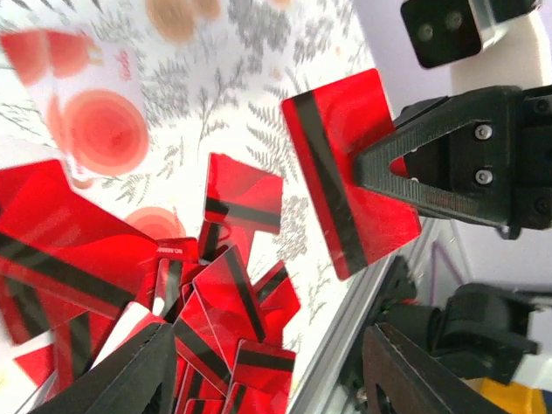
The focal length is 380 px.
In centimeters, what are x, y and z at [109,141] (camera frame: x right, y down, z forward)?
(-10.3, -4.1, 23.0)

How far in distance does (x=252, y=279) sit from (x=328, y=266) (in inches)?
4.42

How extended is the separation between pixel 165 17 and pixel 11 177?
0.156m

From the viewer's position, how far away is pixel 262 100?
0.341 metres

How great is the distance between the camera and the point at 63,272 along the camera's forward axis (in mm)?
202

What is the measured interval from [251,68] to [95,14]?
13.8cm

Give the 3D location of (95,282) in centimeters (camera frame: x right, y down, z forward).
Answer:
(-10.4, 4.4, 21.4)

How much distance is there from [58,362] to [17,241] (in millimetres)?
68

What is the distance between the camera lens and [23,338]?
18.7 centimetres

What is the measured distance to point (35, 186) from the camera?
197 millimetres

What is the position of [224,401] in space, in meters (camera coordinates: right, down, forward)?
(-0.037, 0.141, 0.273)

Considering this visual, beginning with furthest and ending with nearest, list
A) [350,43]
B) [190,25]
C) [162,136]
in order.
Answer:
[350,43], [190,25], [162,136]

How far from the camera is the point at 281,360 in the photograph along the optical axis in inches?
12.94

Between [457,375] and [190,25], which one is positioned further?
[457,375]

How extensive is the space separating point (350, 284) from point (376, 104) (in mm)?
288

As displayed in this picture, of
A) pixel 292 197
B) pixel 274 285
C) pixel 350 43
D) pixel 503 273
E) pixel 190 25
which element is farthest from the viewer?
pixel 503 273

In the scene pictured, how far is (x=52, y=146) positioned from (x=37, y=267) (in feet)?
0.219

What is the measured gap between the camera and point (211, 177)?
29.0cm

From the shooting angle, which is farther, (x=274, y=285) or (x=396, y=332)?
(x=274, y=285)

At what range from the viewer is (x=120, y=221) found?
9.04 inches

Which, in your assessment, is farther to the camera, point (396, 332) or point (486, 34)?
point (486, 34)

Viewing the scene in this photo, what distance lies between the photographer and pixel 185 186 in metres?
0.272

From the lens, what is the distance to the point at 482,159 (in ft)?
0.595
